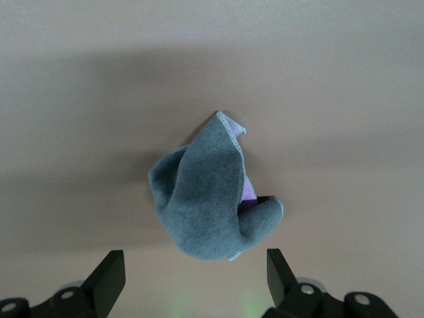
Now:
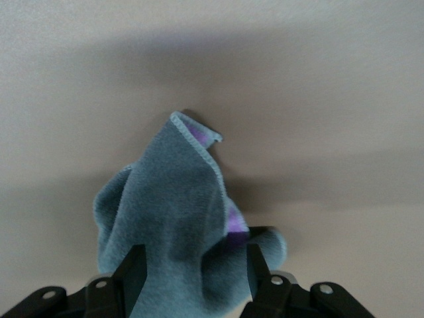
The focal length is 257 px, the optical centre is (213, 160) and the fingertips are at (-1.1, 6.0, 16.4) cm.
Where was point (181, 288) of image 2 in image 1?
[226, 226]
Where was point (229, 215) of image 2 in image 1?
[245, 187]
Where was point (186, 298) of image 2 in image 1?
[230, 232]
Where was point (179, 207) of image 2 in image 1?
[221, 175]
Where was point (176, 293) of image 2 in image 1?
[222, 230]
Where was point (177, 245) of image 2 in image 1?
[221, 200]
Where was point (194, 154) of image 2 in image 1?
[228, 141]
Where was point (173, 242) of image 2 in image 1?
[218, 198]
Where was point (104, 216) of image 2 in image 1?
[161, 185]
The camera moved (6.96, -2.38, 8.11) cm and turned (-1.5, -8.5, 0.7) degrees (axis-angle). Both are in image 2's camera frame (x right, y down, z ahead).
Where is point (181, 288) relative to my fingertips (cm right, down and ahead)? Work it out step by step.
Same point in image 1: (226, 226)
Lens distortion: small
Without the rotation = (226, 226) rotated by (1.5, 8.5, -0.7) degrees = (265, 220)
Parallax in x = 265 - 181 = 84 px
Pixels from centre = 265 - 213 = 52 px
Depth = (focal length * move right - pixels from centre * move ahead) / parallax = (257 * 6.96 - 52 * 8.11) / 84 = (1788.72 - 421.72) / 84 = 1367 / 84 = 16.3 cm
Right of the camera = (x - centre x) * depth / focal length = (181 - 213) * 16.3 / 257 = -2.0 cm
Down from the camera = (y - centre y) * depth / focal length = (288 - 160) * 16.3 / 257 = 8.1 cm
From the fingertips = (right, down, depth) - fingertips = (-2.0, 8.1, 16.3) - (-1.1, 6.0, 16.4) = (-0.9, 2.1, -0.1) cm
Between the fingers? no
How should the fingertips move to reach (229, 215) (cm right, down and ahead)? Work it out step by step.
Same point in image 1: (245, 187)
Lens distortion: small
Without the rotation = (245, 187) rotated by (1.5, 8.5, -0.7) degrees = (285, 180)
Parallax in x = 285 - 229 = 56 px
Pixels from centre = 285 - 213 = 72 px
Depth = (focal length * move right - pixels from centre * move ahead) / parallax = (257 * 6.96 - 72 * 8.11) / 56 = (1788.72 - 583.92) / 56 = 1204.8 / 56 = 21.5 cm
Right of the camera = (x - centre x) * depth / focal length = (229 - 213) * 21.5 / 257 = 1.3 cm
Down from the camera = (y - centre y) * depth / focal length = (215 - 160) * 21.5 / 257 = 4.6 cm
From the fingertips = (right, down, depth) - fingertips = (1.3, 4.6, 21.5) - (-1.1, 6.0, 16.4) = (2.4, -1.4, 5.1) cm
Between the fingers? no
